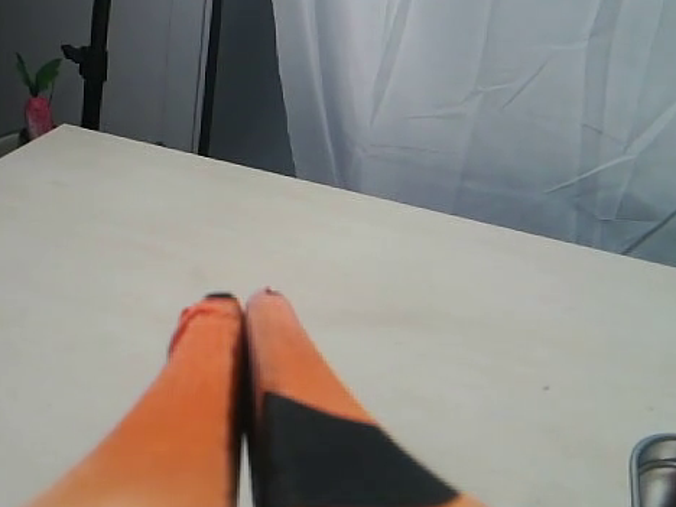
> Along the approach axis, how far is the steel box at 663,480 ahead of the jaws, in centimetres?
15.8 centimetres.
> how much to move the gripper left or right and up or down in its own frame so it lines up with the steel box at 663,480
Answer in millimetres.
Right: 197 millimetres and down: 185 millimetres.
